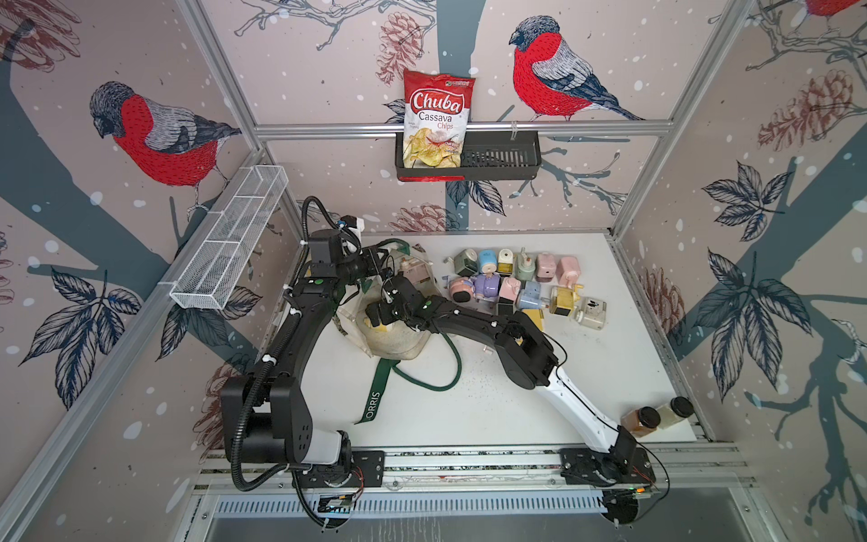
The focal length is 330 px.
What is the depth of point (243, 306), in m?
0.928
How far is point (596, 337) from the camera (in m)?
0.959
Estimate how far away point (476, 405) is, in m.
0.845
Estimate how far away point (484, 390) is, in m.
0.863
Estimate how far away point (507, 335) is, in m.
0.647
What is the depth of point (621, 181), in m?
1.107
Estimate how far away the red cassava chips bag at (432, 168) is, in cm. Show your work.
True span ≈ 15.8 cm
Opposite edges: (403, 168), (460, 168)
Span in the image = 460 − 403 = 57 px
Distance = focal length × true span / span in the image = 330 × 15.8 / 57 = 91.5 cm
